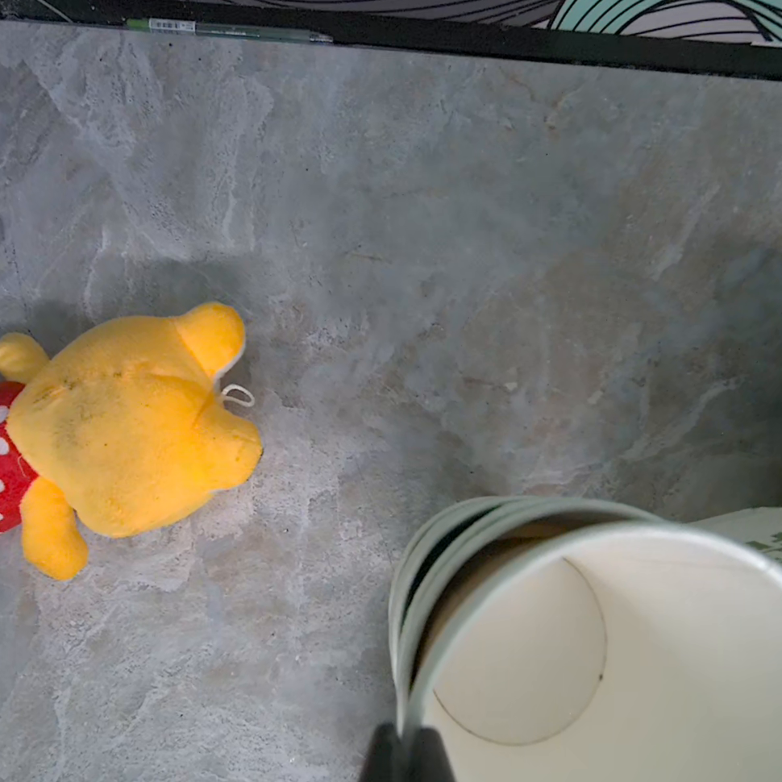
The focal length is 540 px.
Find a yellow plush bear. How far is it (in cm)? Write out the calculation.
Location: (104, 435)
Edge pixels: (49, 359), (81, 569)
Span in the image = √((81 − 49)² + (569 − 359)²) = 212 px
Physical span ≈ 10.7 cm
Depth = focal length × physical span ÷ span in the image = 540 × 10.7 ÷ 212 = 27.3 cm
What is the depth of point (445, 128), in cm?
36.6
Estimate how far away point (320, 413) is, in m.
0.343
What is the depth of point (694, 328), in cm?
35.2
